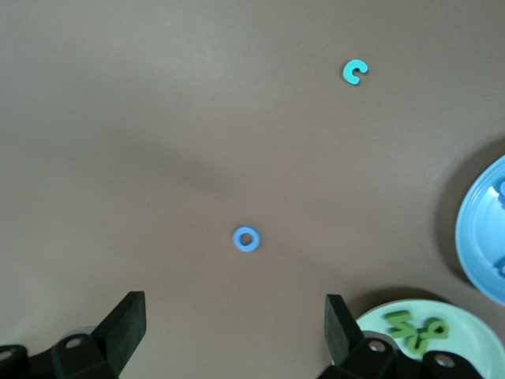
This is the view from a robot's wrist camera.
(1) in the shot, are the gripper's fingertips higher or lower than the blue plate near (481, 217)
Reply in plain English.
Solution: In the shot, the gripper's fingertips appear lower than the blue plate near (481, 217).
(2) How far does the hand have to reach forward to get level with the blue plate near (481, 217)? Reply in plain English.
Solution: Still 178 mm.
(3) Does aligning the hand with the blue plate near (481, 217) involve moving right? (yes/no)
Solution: yes
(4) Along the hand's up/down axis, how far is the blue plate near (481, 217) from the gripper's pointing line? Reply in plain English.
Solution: Target offset 19 mm up.
